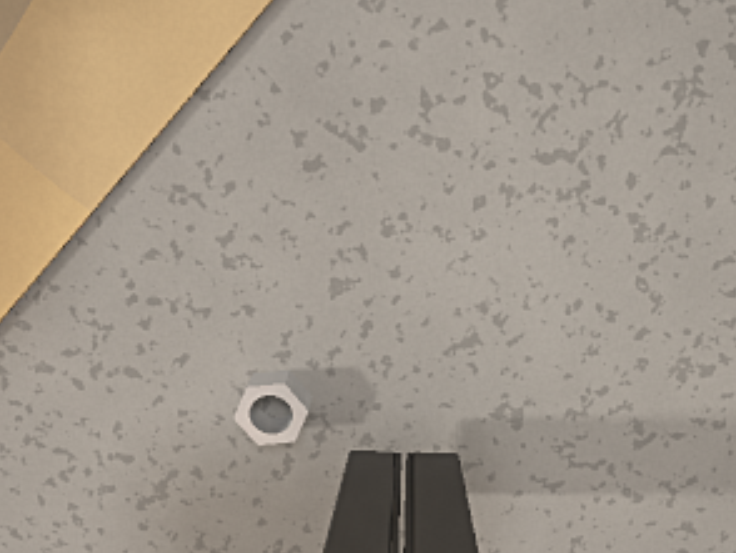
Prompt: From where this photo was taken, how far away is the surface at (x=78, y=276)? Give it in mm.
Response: 130

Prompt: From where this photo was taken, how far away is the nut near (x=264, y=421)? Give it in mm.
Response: 134

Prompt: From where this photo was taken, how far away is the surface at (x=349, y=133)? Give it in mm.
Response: 120

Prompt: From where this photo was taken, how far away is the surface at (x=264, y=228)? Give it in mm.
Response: 126

